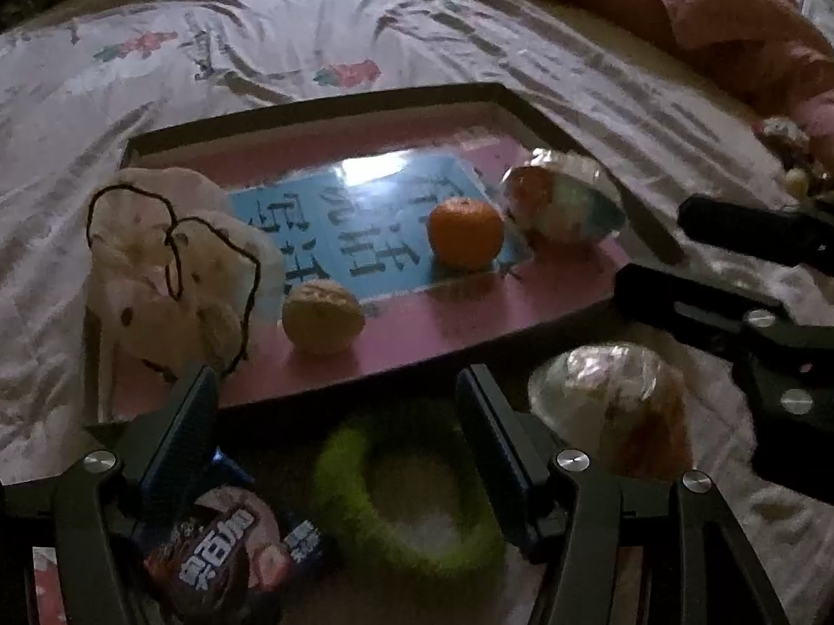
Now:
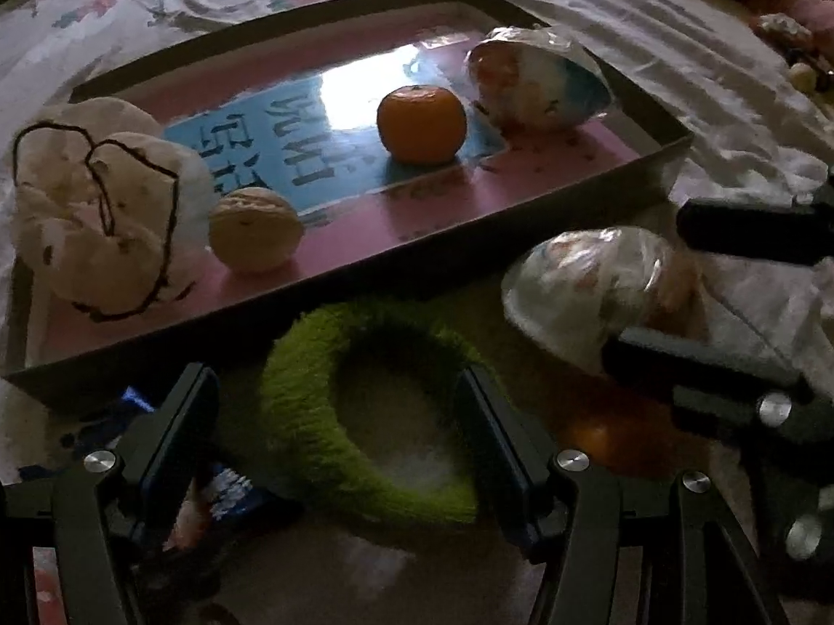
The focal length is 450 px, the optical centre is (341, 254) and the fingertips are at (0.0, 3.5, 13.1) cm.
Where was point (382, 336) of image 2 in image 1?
[428, 430]
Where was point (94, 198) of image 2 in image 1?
[166, 263]
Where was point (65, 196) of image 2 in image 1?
[138, 258]
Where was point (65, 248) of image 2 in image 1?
[144, 312]
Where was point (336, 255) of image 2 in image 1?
[389, 349]
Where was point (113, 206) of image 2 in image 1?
[184, 275]
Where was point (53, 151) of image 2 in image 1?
[130, 213]
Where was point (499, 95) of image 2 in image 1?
[532, 212]
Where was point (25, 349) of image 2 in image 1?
[98, 401]
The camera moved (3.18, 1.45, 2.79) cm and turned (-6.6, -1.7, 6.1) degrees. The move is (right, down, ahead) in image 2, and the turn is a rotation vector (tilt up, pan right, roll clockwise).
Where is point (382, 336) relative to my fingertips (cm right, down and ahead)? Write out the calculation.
Match in image 1: (428, 430)
Lens distortion: too large to triangulate
Depth by eye ≈ 13.7 cm
Right of the camera = (x − centre x) × depth / focal length = (382 − 341) × 13.7 / 450 = 1.2 cm
Down from the camera = (y − centre y) × depth / focal length = (336 − 254) × 13.7 / 450 = 2.5 cm
From the fingertips = (right, down, depth) − fingertips = (1.2, 2.5, 13.7) − (0.0, 3.5, 13.1) = (1.2, -1.0, 0.6) cm
Between the fingers? maybe
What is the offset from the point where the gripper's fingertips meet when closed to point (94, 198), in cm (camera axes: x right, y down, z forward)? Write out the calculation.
Match in image 1: (166, 263)
Lens distortion: too large to triangulate
Depth by eye ≈ 16.2 cm
Right of the camera ≈ -10.0 cm
Down from the camera ≈ -2.3 cm
From the fingertips = (right, down, depth) − fingertips = (-10.0, -2.3, 16.2) − (0.0, 3.5, 13.1) = (-10.0, -5.8, 3.1) cm
Between the fingers? no
